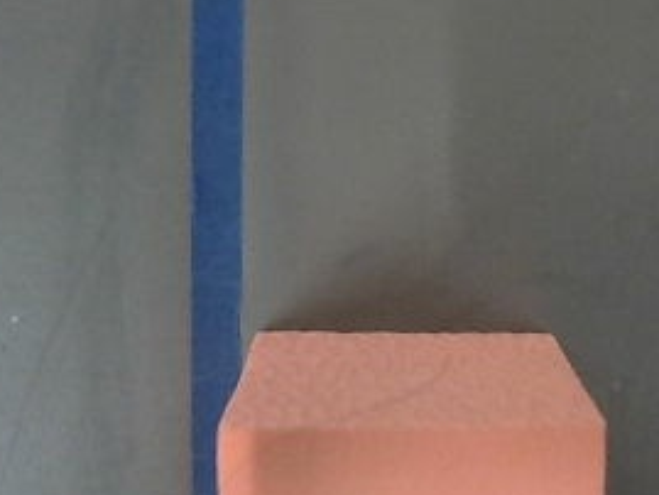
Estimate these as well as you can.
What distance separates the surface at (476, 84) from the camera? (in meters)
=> About 0.215 meters.
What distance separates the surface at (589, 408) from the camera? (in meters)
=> About 0.176 meters.
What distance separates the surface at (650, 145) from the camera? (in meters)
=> About 0.216 meters.
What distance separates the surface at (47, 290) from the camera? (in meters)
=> About 0.227 meters.
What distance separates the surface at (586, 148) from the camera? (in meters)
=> About 0.216 meters.
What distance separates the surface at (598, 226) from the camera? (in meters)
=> About 0.219 meters.
